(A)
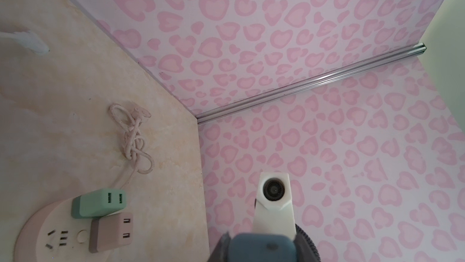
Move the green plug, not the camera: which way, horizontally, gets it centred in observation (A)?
right
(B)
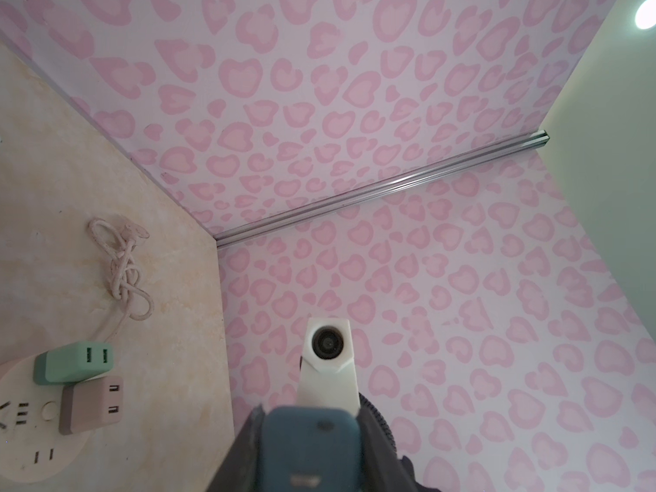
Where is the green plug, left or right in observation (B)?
left
